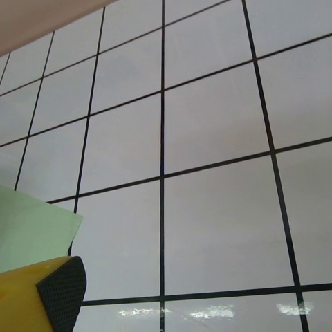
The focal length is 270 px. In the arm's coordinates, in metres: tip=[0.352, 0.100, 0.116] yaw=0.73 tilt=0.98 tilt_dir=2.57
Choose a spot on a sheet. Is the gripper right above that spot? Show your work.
Sheet: pixel (23, 225)
Where the gripper would land: (270, 285)
Gap right in the image ≈ -0.257 m
Gap up in the image ≈ 0.068 m
Image right, in the arm's axes = (cos(yaw), sin(yaw)) = (cos(0.73), sin(0.73)) = (0.745, 0.667)
Image up, in the arm's axes = (-sin(yaw), cos(yaw)) = (-0.667, 0.745)
Move = gap right × image right + gap up × image up = -0.257 × (0.745, 0.667) + 0.068 × (-0.667, 0.745) = (-0.237, -0.121) m
New position = tip + move = (0.352, 0.100) + (-0.237, -0.121) = (0.115, -0.021) m
Distance to move = √((-0.237)² + (-0.121)²) = 0.266 m
Lined up (within 0.02 m)? 0.266 ≥ 0.02, so no
